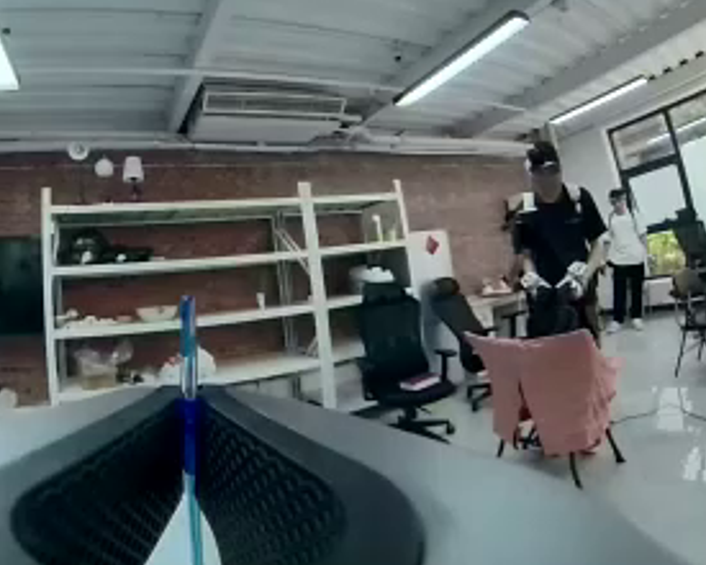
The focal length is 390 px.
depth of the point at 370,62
298.1 cm.
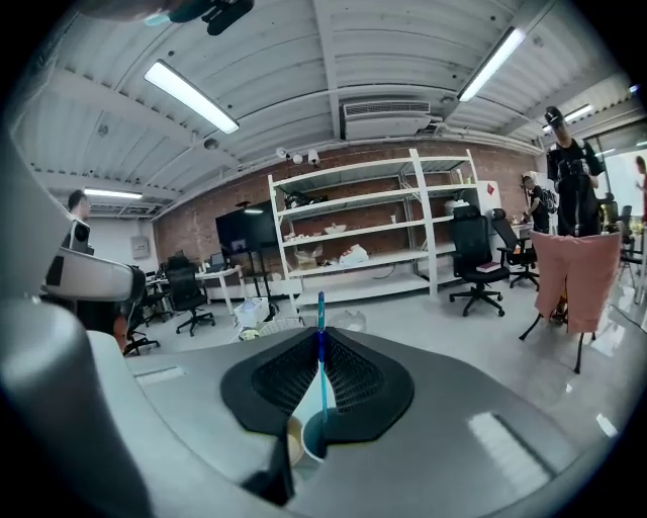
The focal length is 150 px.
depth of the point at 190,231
298.0 cm.
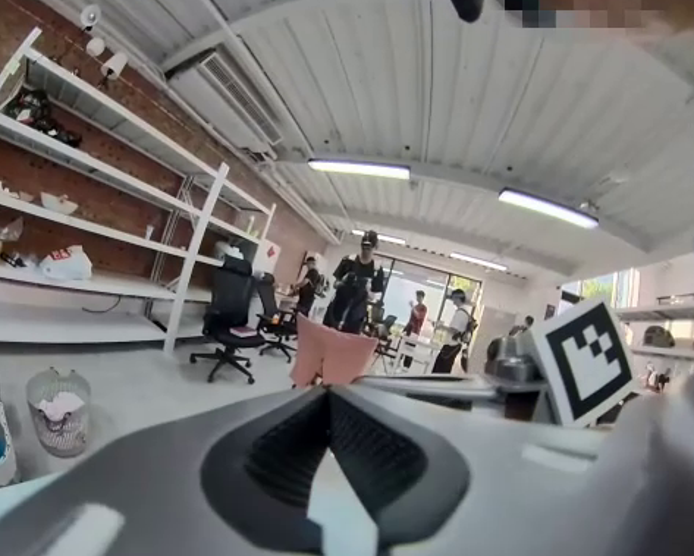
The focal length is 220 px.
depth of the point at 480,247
388.3 cm.
